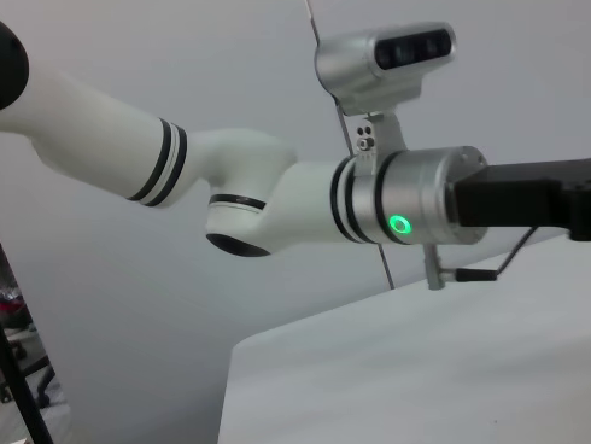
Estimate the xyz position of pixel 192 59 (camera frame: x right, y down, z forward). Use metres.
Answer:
(-0.107, -0.169, 0.775)

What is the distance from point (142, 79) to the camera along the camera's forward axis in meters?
0.78

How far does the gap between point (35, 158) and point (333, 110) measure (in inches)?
12.82

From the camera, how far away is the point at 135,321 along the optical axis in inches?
33.40

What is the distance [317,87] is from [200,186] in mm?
170

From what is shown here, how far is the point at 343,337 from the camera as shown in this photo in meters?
0.74

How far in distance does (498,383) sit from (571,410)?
0.238 ft

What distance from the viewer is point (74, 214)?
2.695ft

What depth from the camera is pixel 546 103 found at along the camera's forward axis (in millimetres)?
811

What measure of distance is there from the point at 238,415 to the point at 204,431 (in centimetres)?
26.7

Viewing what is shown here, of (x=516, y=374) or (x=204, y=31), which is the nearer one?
(x=516, y=374)

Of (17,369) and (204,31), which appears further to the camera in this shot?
(17,369)

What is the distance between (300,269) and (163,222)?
0.16 m

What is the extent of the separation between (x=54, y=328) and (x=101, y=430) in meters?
0.13

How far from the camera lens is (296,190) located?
53.3 cm

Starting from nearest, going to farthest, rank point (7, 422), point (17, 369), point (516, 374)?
point (516, 374) < point (17, 369) < point (7, 422)

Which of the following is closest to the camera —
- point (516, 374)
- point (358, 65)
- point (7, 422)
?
point (358, 65)

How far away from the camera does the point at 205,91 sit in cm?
78.3

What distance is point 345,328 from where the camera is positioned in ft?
2.49

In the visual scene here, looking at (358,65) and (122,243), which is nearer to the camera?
(358,65)

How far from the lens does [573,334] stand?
579 mm

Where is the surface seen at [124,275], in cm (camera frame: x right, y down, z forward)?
(-19.2, 6.1, 83.7)

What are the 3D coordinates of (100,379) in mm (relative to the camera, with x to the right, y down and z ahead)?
(-225, 183, 861)
